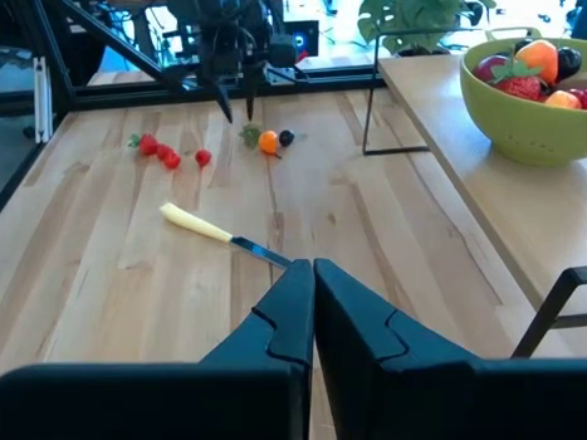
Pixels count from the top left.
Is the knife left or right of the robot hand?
left
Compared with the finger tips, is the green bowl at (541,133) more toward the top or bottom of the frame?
The green bowl at (541,133) is nearer the top of the frame than the finger tips.
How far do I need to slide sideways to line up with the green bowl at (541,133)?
Looks like 177 mm to the right.
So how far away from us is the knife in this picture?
The camera is 513 mm from the knife.
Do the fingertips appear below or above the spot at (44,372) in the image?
In the image, the fingertips are above the spot at (44,372).
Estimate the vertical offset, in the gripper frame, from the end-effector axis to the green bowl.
Around 6 mm up, I think.
